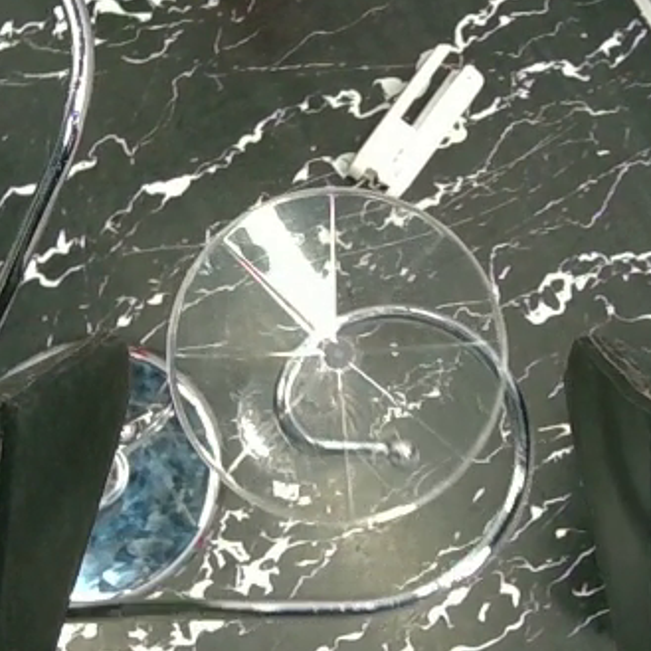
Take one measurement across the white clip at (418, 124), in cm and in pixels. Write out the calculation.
Actual span ≈ 3.8 cm
Edges: (391, 105), (442, 140)
Span in the image = sqrt((442 - 391)^2 + (140 - 105)^2) = 62 px
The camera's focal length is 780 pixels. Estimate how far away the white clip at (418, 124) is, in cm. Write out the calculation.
Depth = focal length * actual span / span in the image = 780 * 3.8 / 62 = 47.8 cm
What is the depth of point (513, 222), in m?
0.51
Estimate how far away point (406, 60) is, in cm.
51.7
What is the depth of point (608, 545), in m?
0.12
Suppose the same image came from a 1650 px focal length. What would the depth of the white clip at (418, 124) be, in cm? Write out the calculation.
Depth = focal length * actual span / span in the image = 1650 * 3.8 / 62 = 101.1 cm
